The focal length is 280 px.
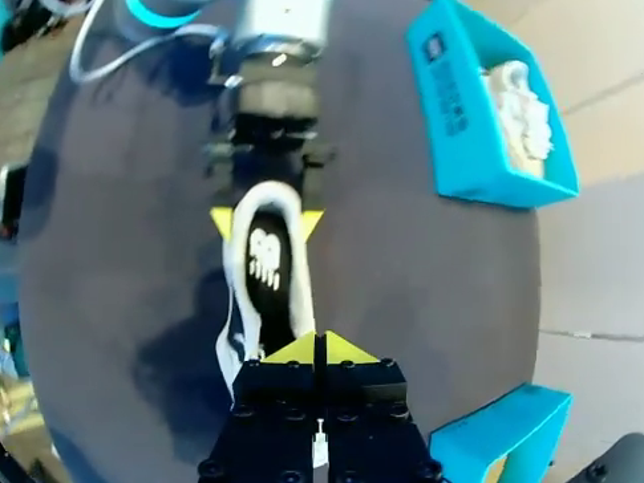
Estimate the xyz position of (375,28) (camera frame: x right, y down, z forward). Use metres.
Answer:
(0.106, -0.419, 0.427)

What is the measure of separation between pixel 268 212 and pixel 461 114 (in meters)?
0.315

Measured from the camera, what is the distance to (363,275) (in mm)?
362

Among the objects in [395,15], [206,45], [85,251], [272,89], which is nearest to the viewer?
[272,89]

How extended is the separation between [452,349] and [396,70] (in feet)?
1.612

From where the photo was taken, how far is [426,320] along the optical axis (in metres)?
0.386

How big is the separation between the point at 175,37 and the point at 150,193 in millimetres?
267

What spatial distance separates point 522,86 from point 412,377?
59.8cm

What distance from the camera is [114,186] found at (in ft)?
0.904

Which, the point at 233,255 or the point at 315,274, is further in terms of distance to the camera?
the point at 315,274

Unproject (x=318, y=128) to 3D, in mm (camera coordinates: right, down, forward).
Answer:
(-5, -157, 364)

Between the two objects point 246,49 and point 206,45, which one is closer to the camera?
point 246,49

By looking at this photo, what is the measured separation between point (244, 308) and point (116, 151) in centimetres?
27.2

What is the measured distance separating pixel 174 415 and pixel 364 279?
1.029ft

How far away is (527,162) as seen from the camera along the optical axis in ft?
1.371

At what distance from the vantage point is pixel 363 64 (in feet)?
1.324

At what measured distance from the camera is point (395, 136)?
0.402 m

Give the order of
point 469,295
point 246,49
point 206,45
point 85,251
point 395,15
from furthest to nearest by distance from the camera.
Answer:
point 395,15 > point 469,295 > point 206,45 > point 85,251 > point 246,49

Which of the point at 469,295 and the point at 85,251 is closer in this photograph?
the point at 85,251

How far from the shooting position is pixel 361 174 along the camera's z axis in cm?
37.6

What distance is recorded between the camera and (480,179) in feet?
1.088

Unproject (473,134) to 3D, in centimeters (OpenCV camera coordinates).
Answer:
(21.2, -14.7, 32.9)

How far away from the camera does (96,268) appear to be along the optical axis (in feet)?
0.853
